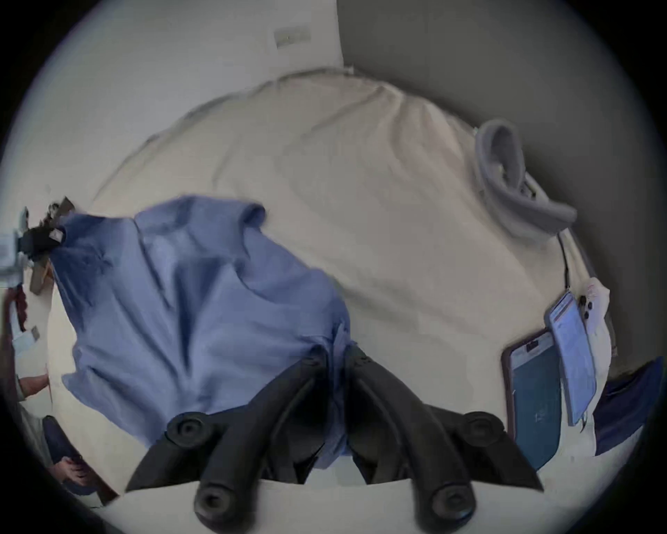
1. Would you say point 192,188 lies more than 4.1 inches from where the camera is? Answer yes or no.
Yes.
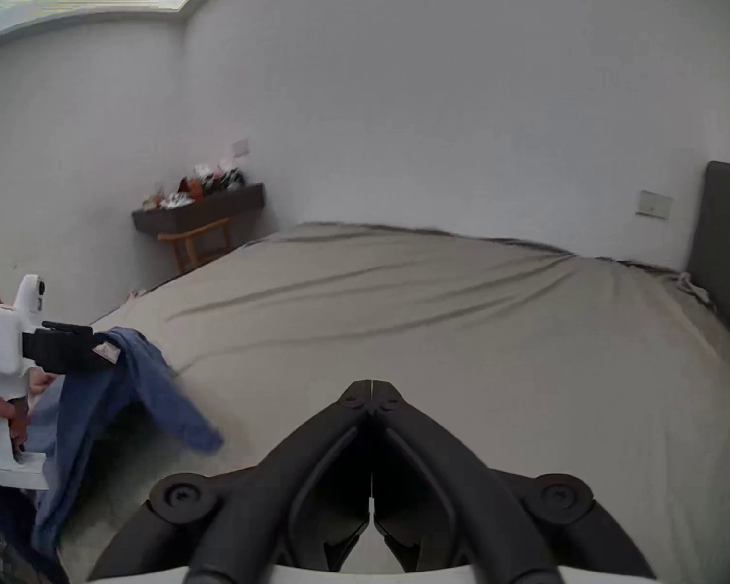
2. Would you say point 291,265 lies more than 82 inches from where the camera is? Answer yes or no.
No.
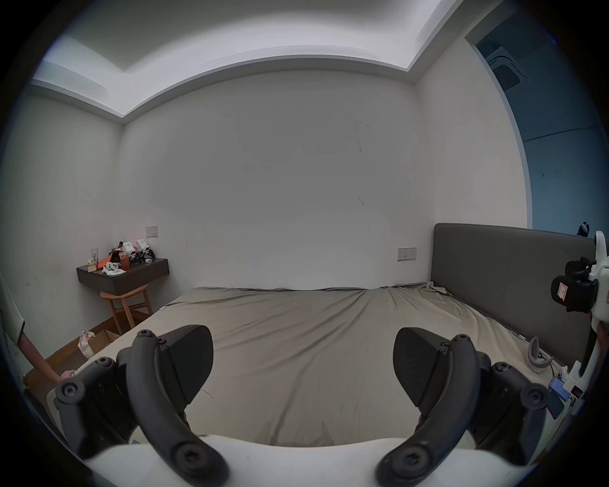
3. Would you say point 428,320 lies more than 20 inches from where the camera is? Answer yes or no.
Yes.
